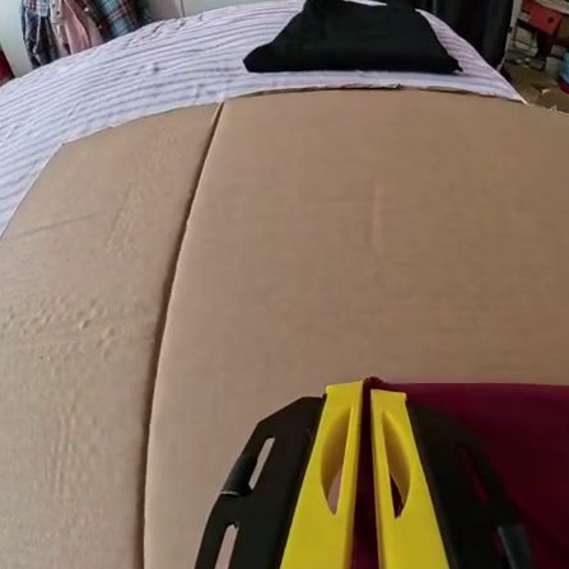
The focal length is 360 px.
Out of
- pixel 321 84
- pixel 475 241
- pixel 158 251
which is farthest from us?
pixel 321 84

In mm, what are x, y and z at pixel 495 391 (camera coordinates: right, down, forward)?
(163, 76, 236)

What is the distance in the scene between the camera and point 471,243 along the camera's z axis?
0.348m

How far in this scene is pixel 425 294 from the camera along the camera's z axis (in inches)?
12.47

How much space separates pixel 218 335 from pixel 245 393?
0.206 ft

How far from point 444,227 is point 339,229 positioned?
113 millimetres

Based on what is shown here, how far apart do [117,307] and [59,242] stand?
0.177 metres

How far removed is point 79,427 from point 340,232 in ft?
1.030

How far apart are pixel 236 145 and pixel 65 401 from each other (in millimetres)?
384

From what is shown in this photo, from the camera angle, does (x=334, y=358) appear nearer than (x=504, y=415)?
No

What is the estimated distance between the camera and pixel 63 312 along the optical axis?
36.9 cm

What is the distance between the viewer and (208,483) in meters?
0.242

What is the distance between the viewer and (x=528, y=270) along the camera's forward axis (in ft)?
1.052

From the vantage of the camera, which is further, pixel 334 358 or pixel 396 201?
pixel 396 201

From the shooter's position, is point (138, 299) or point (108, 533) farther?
point (138, 299)

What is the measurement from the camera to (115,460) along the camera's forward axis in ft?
0.861

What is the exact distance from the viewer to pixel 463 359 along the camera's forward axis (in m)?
0.272

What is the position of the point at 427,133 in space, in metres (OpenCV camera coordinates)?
(0.190, -0.228, 0.481)

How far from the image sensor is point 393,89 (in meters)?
0.577

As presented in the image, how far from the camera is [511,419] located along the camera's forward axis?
8.56 inches

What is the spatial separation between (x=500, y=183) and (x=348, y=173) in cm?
19.3

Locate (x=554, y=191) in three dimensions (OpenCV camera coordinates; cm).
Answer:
(34.4, -14.9, 39.5)

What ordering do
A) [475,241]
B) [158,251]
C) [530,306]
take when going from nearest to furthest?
[530,306]
[475,241]
[158,251]
